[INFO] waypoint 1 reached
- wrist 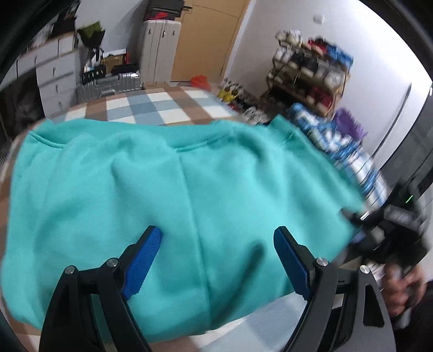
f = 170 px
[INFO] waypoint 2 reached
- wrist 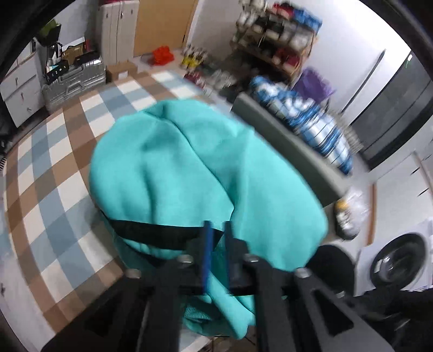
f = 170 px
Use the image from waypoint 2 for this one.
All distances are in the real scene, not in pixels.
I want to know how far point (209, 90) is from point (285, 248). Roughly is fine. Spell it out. Four feet
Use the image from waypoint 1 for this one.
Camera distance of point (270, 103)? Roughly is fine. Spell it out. Four feet
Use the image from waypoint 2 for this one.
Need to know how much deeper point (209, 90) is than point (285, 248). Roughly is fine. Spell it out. Three feet
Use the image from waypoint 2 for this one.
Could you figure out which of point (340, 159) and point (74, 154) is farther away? Point (340, 159)
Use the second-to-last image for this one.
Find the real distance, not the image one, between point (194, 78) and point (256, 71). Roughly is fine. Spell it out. Two feet
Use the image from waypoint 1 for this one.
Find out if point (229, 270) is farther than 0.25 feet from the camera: Yes
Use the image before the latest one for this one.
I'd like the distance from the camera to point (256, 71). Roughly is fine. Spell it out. Four feet
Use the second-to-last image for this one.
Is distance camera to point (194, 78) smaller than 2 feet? No
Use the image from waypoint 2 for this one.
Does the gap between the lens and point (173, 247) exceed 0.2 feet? Yes
